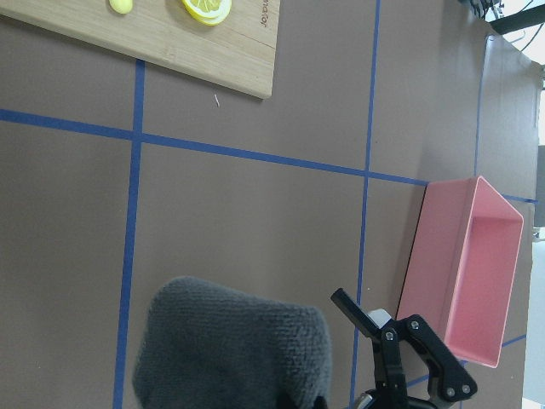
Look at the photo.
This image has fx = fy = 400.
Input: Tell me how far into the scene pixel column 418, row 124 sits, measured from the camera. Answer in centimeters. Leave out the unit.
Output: 76.1
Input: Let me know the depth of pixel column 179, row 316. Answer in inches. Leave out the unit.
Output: 6.7
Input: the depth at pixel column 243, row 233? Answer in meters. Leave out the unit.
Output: 0.516
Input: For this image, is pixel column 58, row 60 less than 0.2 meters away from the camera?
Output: no
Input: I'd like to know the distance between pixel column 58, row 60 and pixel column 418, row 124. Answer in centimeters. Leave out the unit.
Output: 61.9
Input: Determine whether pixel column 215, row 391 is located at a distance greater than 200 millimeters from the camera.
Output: no
